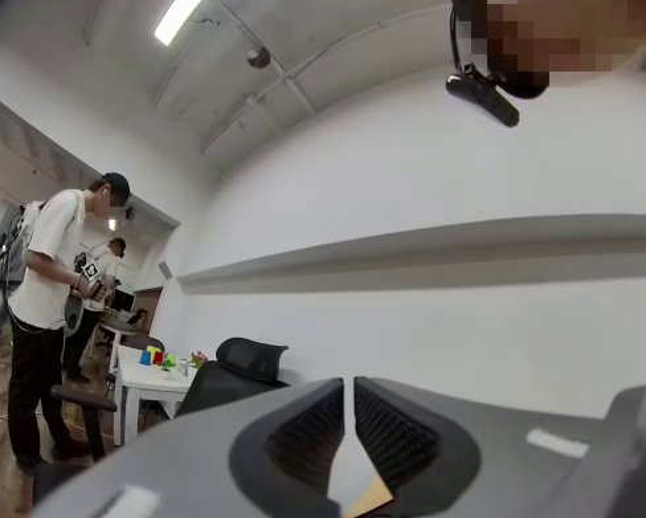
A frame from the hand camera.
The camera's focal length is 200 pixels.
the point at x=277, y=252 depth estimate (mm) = 965
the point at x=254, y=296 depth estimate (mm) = 1188
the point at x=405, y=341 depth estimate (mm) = 601
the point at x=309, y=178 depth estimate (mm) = 1133
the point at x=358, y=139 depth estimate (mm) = 1055
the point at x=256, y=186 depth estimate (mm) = 1579
